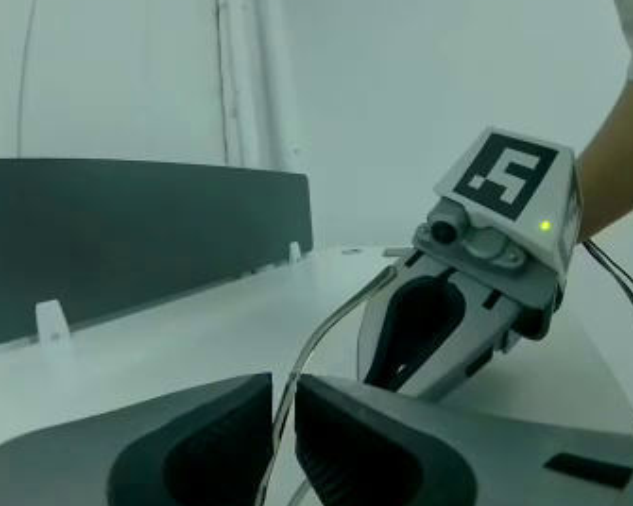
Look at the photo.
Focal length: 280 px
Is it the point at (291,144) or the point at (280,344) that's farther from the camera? The point at (291,144)
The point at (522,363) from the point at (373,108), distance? 0.844 m
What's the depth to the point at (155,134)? 0.557 m
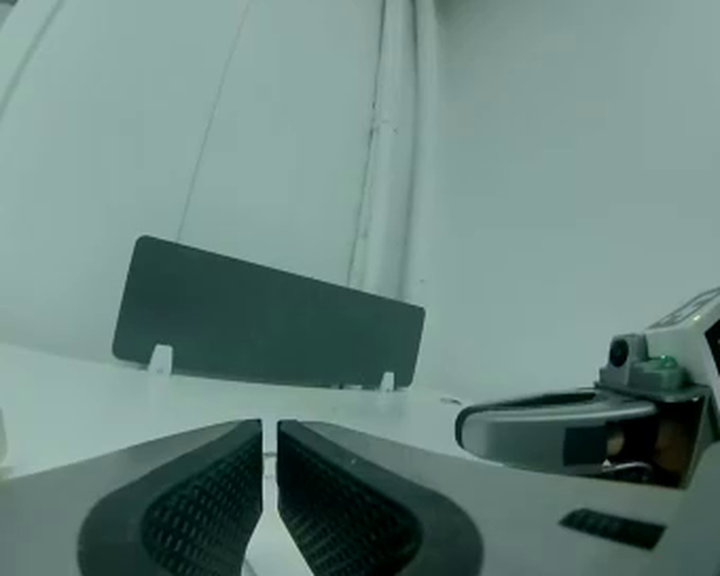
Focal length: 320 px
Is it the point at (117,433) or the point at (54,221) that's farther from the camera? The point at (54,221)
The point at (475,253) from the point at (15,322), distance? 1.236 m
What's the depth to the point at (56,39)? 0.394 m
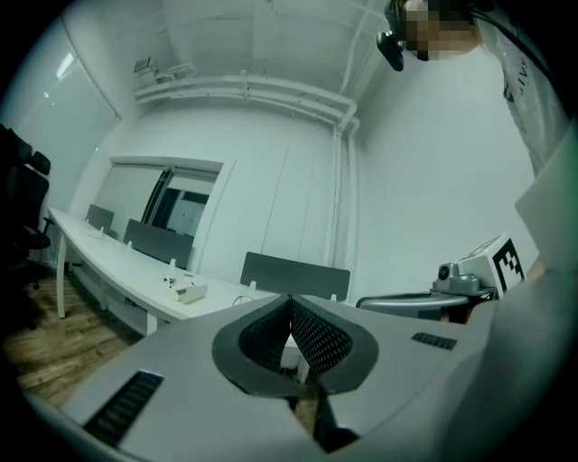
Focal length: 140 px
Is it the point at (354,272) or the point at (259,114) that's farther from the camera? The point at (259,114)
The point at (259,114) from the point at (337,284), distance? 2.187 m
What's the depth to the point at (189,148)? 1.213 m
